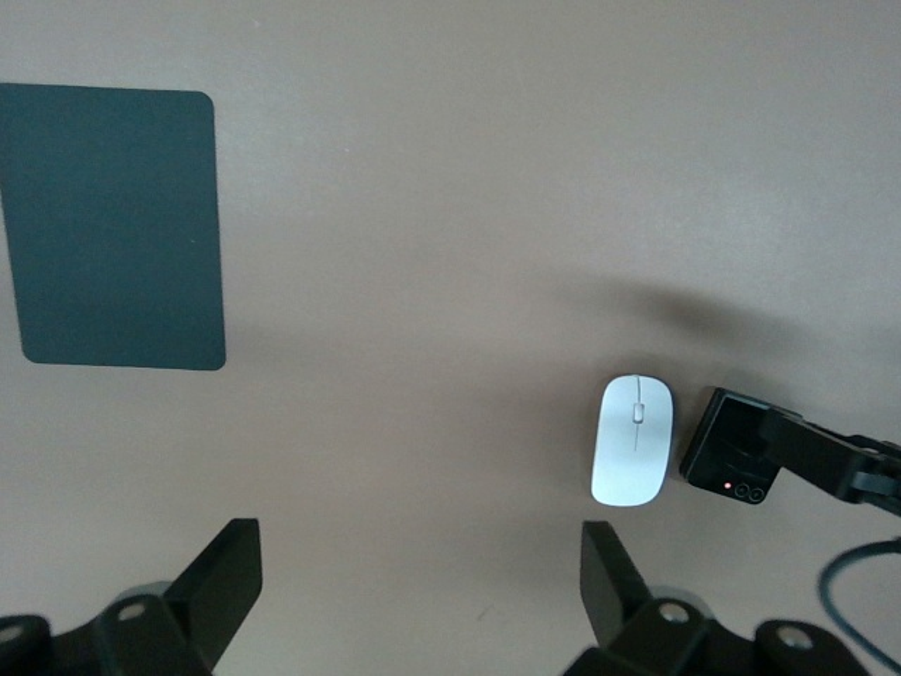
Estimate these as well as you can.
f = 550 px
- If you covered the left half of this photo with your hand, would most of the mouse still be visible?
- Yes
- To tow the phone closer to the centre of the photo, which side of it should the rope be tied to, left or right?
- Left
